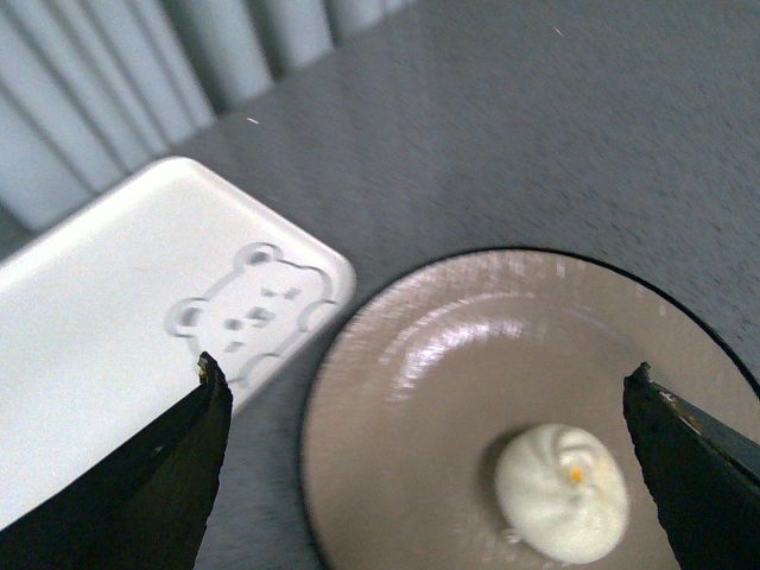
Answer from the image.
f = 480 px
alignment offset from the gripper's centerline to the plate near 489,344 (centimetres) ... 5.6 to the right, then 9.6 down
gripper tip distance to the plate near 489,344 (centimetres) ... 18.4
